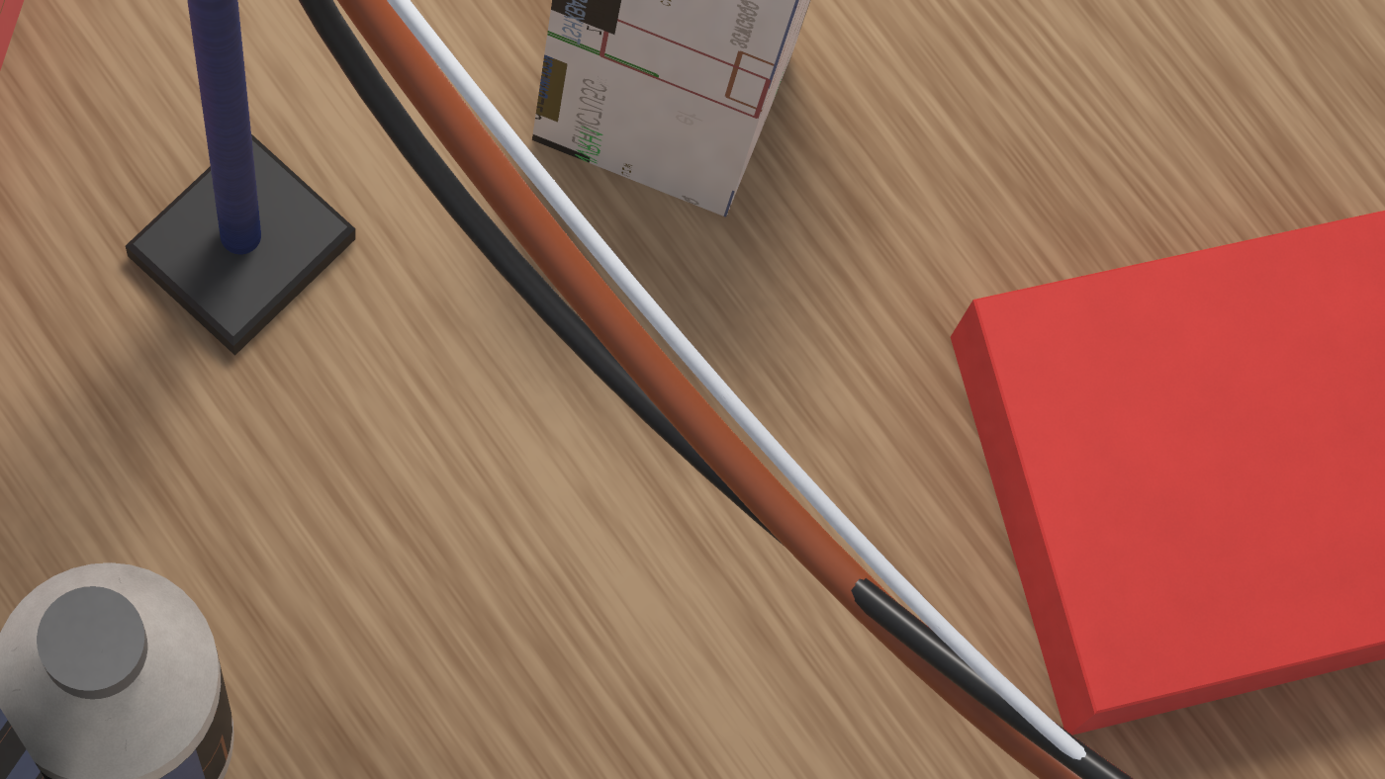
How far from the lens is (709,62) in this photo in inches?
37.61

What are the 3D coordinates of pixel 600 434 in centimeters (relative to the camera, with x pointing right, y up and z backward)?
(-3.2, -1.6, -104.5)

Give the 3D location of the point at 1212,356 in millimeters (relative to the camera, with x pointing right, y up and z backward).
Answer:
(178, 11, -1029)

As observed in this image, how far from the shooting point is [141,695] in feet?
2.84

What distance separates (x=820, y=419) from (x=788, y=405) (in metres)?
0.01

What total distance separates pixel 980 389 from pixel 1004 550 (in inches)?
2.26

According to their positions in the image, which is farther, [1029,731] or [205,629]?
[205,629]

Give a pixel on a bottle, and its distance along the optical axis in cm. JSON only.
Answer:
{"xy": [115, 678], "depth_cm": 84.3}

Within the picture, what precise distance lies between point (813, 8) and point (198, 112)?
226 millimetres

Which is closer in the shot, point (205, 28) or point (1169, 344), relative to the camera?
point (205, 28)

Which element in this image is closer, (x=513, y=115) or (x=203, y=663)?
(x=203, y=663)

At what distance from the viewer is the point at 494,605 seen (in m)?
1.02

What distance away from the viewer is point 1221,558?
1009 mm

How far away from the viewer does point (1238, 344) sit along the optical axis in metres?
1.03

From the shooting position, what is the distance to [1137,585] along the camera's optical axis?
3.291 feet

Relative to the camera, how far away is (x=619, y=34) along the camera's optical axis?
0.96m

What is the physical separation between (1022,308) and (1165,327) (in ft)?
0.17

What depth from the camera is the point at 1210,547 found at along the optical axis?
3.312 ft
